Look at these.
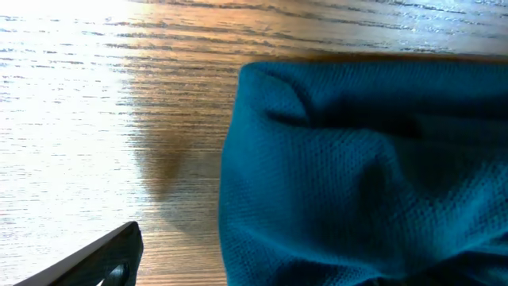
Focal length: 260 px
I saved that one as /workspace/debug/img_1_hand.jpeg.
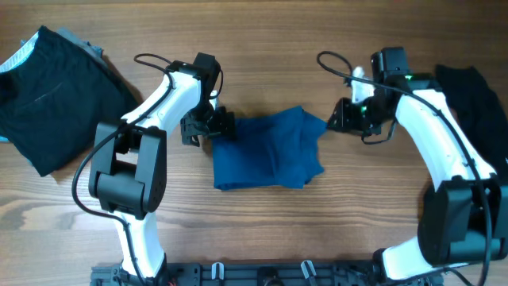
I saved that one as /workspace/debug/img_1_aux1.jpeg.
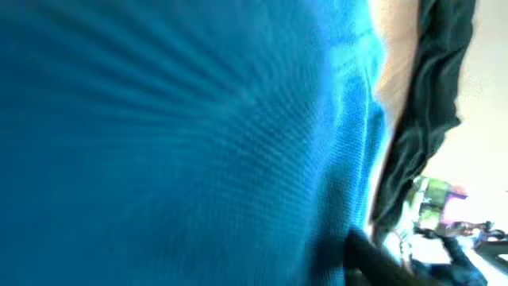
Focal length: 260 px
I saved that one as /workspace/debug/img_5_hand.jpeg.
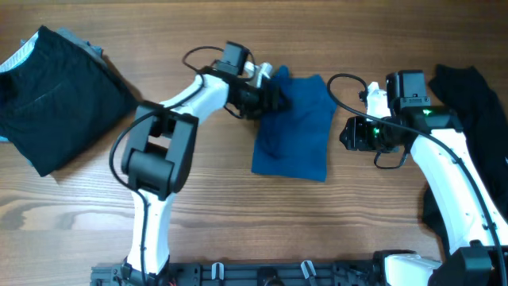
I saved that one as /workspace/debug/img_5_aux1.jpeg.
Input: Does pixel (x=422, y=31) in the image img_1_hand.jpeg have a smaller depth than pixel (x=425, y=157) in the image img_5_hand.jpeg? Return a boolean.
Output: True
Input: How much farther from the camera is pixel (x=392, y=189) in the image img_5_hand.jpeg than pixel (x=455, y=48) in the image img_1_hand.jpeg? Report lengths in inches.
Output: 14.3
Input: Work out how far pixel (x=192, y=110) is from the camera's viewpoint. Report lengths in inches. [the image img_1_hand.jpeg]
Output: 3.3
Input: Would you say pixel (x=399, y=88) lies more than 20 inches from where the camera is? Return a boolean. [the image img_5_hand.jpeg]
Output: False
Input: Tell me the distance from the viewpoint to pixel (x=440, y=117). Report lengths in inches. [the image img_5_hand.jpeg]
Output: 18.4
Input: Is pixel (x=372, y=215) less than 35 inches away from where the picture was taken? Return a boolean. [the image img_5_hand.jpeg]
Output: True
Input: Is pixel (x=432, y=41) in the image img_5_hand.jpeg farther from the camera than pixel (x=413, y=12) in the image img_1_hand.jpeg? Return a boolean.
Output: True
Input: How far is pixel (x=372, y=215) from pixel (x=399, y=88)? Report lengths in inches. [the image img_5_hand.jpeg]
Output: 8.4
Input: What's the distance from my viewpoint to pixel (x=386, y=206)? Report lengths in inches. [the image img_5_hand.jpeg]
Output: 17.5
